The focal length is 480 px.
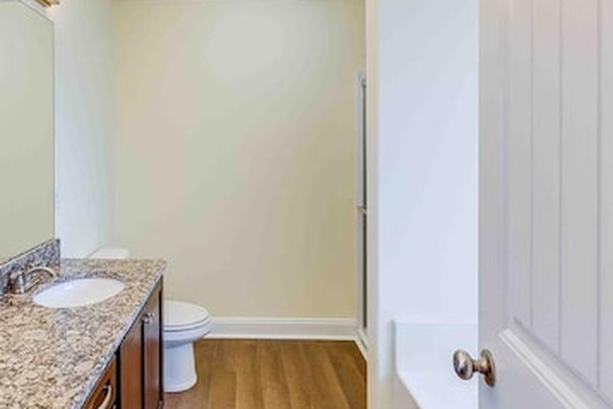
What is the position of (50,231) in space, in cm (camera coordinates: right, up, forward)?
(-121, -13, 211)

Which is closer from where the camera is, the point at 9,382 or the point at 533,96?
the point at 533,96

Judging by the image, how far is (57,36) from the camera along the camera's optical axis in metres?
2.10

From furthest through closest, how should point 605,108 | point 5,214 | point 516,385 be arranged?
1. point 5,214
2. point 516,385
3. point 605,108

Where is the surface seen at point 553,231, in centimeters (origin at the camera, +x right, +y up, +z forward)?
(35, -3, 79)

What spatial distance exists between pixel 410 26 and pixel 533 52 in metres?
1.23

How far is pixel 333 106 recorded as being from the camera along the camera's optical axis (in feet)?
11.2

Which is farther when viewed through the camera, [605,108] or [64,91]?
[64,91]

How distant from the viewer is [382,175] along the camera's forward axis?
2.02 m

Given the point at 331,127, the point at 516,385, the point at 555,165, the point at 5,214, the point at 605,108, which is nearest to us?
the point at 605,108

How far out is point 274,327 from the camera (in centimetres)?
355

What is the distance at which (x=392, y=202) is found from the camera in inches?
80.4

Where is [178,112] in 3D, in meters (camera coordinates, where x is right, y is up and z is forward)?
(-0.91, 0.66, 3.26)

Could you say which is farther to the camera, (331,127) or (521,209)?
(331,127)

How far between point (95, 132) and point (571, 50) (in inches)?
103

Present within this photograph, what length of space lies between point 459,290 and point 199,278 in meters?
1.89

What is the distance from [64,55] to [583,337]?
2347mm

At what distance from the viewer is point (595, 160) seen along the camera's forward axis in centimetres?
68

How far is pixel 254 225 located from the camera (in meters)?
3.44

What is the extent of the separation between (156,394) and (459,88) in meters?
1.87

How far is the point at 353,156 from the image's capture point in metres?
3.46

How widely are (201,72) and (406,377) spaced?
2271 millimetres

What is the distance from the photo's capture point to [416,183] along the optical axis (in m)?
2.06
